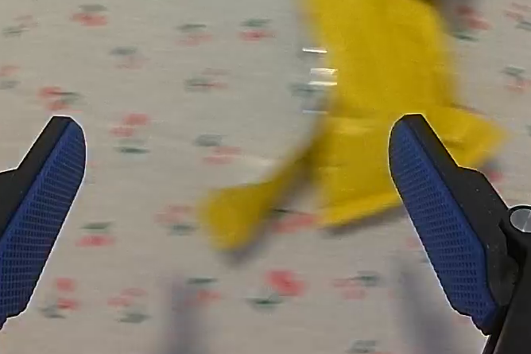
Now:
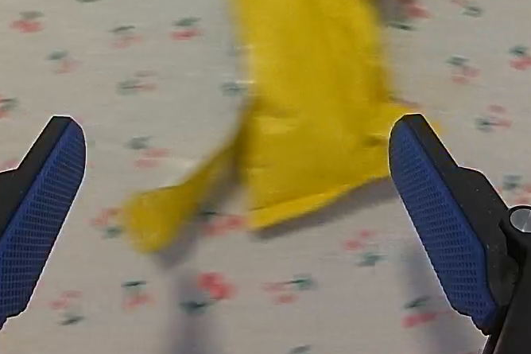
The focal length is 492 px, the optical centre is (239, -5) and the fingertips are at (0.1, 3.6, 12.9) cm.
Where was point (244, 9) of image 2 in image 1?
[314, 13]
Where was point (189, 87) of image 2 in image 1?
[259, 87]
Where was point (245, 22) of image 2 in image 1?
[315, 26]
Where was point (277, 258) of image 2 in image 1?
[347, 255]
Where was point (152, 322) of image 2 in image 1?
[221, 319]
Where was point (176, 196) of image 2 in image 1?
[257, 193]
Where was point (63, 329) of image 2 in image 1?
[125, 328]
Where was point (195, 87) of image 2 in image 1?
[264, 87]
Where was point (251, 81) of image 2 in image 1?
[323, 83]
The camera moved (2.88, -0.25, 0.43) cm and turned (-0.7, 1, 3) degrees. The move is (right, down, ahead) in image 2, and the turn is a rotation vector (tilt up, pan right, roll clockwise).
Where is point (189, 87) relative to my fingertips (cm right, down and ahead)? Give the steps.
Match in image 1: (259, 87)
Lens distortion: small
Without the rotation = (259, 87) rotated by (0.7, -1, -3) degrees = (255, 80)
Parallax in x = 255 - 189 = 66 px
Pixels from centre = 255 - 239 = 16 px
Depth = (focal length * move right - pixels from centre * move ahead) / parallax = (492 * 2.88 - 16 * 0.43) / 66 = (1416.96 - 6.88) / 66 = 1410.08 / 66 = 21.4 cm
Right of the camera = (x - centre x) * depth / focal length = (189 - 239) * 21.4 / 492 = -2.2 cm
Down from the camera = (y - centre y) * depth / focal length = (87 - (-5)) * 21.4 / 492 = 4.0 cm
From the fingertips = (right, down, depth) - fingertips = (-2.2, 4.0, 21.4) - (0.1, 3.6, 12.9) = (-2.3, 0.4, 8.5) cm
Between the fingers? no
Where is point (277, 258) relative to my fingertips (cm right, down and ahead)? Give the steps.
Match in image 1: (347, 255)
Lens distortion: too large to triangulate
Estimated depth ≈ 16.2 cm
Right of the camera ≈ 1.4 cm
Down from the camera ≈ 9.7 cm
From the fingertips = (right, down, depth) - fingertips = (1.4, 9.7, 16.2) - (0.1, 3.6, 12.9) = (1.3, 6.1, 3.3) cm
Between the fingers? no
